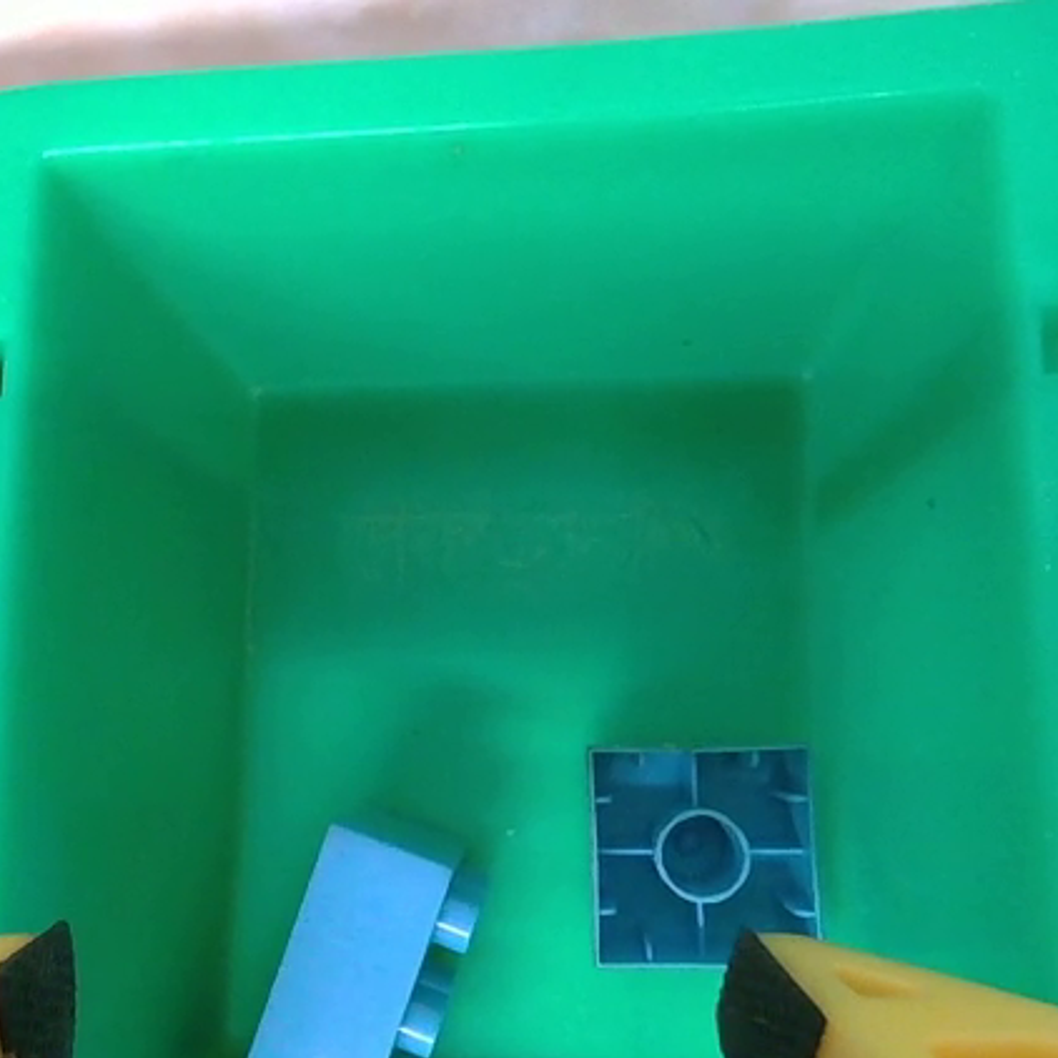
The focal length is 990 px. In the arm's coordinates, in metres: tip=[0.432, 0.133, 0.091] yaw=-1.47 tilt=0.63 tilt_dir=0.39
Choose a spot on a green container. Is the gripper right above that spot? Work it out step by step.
Green container: pixel (442, 427)
Going straight down, the gripper lands at: (462, 911)
Error right in the picture: about -0.006 m
Error up in the picture: about 0.081 m
Picture right, in the arm's axes = (cos(yaw), sin(yaw)) = (cos(-1.47), sin(-1.47)) = (0.101, -0.995)
Picture up, in the arm's axes = (-sin(yaw), cos(yaw)) = (0.995, 0.101)
Move = error right * picture right + error up * picture up = -0.006 * (0.101, -0.995) + 0.081 * (0.995, 0.101) = (0.080, 0.014) m
Target = tip + move = (0.432, 0.133) + (0.080, 0.014) = (0.512, 0.147) m
Distance to move = sqrt(0.080^2 + 0.014^2) = 0.081 m
Lined up (within 0.02 m)? 0.081 >= 0.02, so no
